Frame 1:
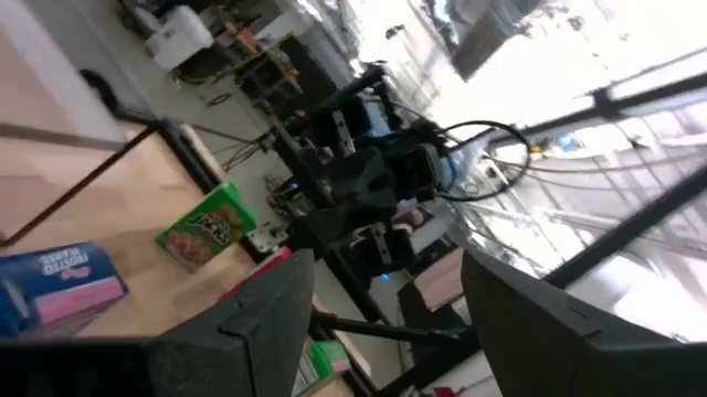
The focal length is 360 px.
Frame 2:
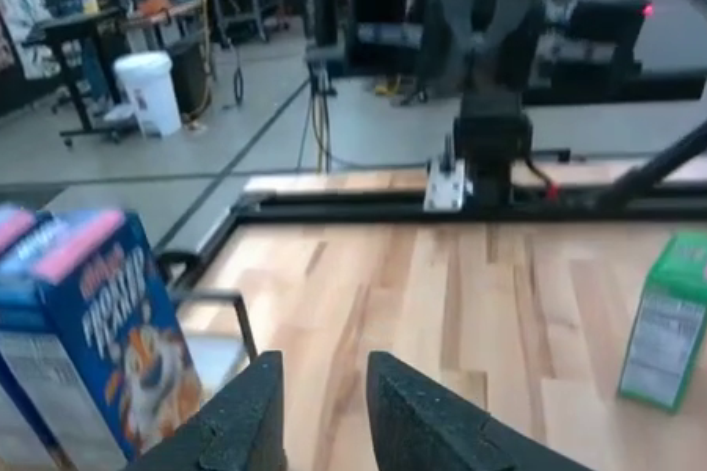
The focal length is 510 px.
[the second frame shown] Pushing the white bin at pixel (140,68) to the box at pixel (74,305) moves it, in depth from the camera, closer
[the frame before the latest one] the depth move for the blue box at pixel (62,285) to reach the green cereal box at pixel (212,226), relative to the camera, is farther
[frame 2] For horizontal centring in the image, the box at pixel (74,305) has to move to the right.
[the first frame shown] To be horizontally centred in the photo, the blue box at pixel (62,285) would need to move right.
